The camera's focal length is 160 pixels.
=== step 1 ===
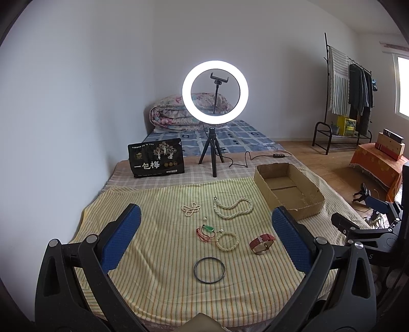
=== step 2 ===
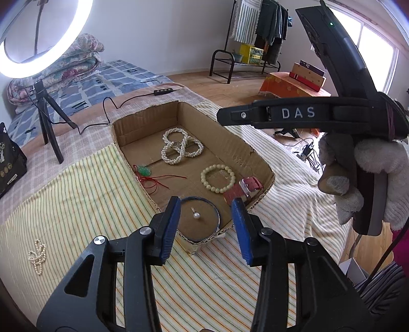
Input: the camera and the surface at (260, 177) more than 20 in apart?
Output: No
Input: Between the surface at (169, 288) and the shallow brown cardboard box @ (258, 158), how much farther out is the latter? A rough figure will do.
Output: 4 in
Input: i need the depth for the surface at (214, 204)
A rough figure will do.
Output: 9 in
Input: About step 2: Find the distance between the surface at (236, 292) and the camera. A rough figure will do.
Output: 6 in
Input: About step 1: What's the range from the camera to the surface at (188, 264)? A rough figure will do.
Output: 12 in
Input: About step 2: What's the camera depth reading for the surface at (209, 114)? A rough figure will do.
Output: 16 in
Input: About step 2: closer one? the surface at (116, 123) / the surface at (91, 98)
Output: The surface at (116, 123)
